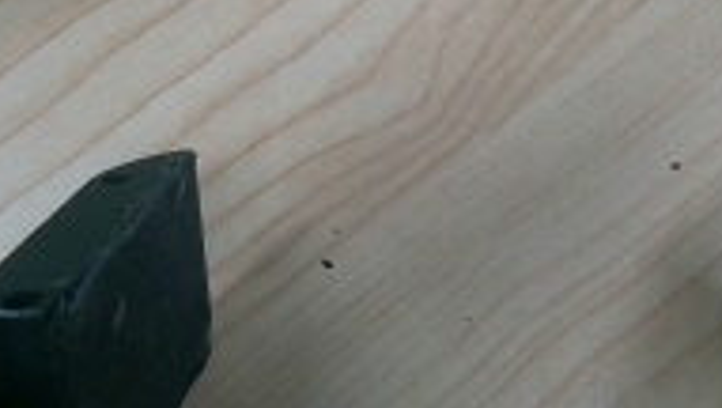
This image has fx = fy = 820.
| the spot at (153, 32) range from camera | 5.0in |
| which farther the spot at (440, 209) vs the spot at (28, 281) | the spot at (440, 209) |
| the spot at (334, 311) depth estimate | 4.2in |
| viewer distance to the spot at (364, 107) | 4.7in |
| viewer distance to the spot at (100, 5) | 5.1in |
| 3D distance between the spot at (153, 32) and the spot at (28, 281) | 2.6in |
